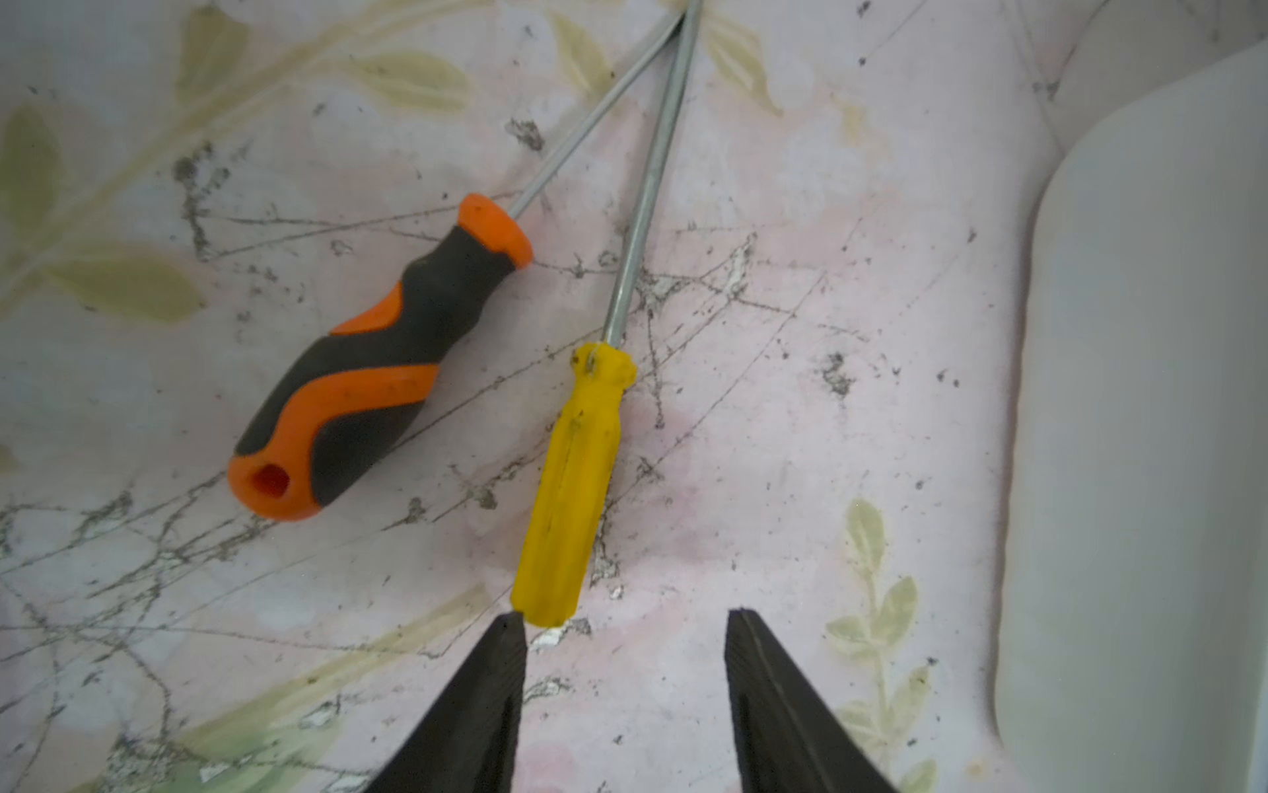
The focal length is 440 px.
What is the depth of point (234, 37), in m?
0.10
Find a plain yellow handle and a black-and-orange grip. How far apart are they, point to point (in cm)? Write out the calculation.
Plain yellow handle: at (576, 481), depth ~ 10.9 cm
Black-and-orange grip: at (370, 371), depth ~ 9.2 cm
Gap across the image ~ 4.8 cm
Depth gap = 10.9 - 9.2 = 1.7 cm
Straight-line distance = sqrt(gap across the image**2 + depth gap**2) = sqrt(4.8**2 + 1.7**2) = 5.1 cm
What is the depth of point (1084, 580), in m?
0.13
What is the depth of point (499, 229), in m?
0.10
